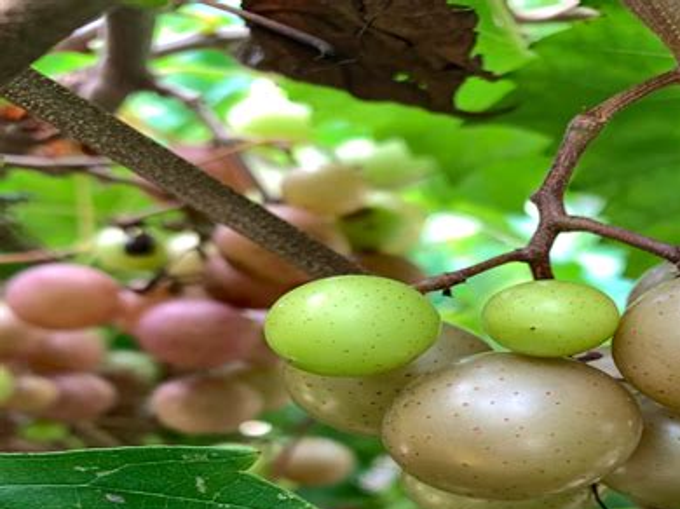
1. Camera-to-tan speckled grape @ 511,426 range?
Its depth is about 0.214 m.
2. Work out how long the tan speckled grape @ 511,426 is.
About 0.027 m, I think.
